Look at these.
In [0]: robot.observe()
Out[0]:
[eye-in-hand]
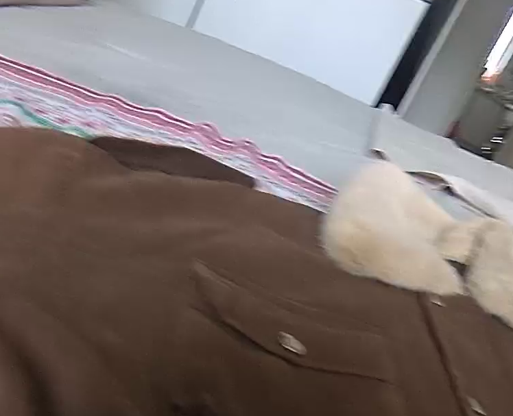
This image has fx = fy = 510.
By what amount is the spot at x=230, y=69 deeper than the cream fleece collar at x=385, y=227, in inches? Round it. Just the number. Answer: 24
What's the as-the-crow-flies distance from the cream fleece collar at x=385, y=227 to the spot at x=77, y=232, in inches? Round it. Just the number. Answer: 9
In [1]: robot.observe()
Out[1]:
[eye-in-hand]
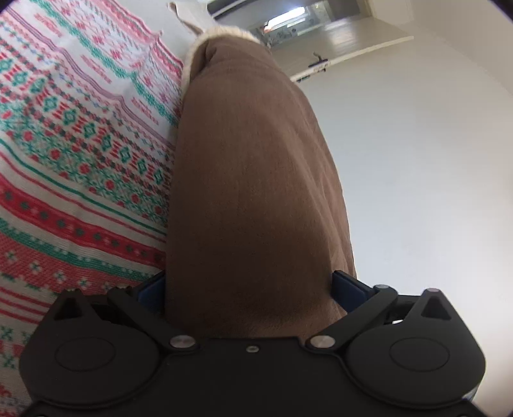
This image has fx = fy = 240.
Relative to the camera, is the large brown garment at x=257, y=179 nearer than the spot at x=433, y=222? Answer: yes
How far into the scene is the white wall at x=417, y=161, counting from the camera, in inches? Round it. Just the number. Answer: 44
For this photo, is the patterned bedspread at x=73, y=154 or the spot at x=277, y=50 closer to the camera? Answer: patterned bedspread at x=73, y=154
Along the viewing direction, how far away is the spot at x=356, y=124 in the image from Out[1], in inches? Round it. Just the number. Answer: 55
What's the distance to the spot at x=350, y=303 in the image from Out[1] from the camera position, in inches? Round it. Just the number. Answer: 4
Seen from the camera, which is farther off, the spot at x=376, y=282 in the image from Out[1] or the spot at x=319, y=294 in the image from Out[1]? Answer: spot at x=376, y=282 in the image from Out[1]
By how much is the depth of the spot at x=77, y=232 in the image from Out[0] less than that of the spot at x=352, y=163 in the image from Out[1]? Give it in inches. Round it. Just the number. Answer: 44
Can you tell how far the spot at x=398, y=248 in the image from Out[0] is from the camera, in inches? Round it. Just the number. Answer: 14
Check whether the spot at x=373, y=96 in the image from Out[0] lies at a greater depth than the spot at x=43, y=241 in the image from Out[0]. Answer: yes
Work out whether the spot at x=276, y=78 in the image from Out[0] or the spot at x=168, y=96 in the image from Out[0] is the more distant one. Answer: spot at x=276, y=78 in the image from Out[0]
